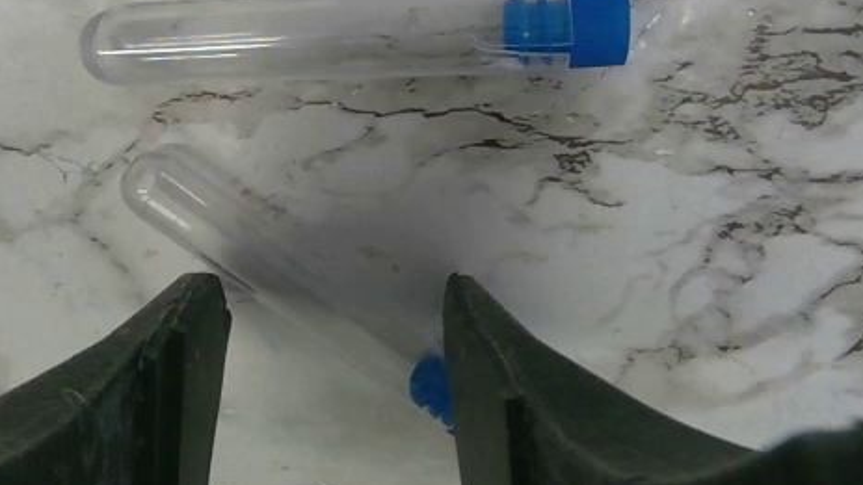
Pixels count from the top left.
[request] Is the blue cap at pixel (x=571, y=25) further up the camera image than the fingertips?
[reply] yes
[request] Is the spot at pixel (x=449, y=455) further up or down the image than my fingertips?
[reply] down
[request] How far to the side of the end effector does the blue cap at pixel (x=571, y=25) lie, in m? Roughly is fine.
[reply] right: 0.03 m
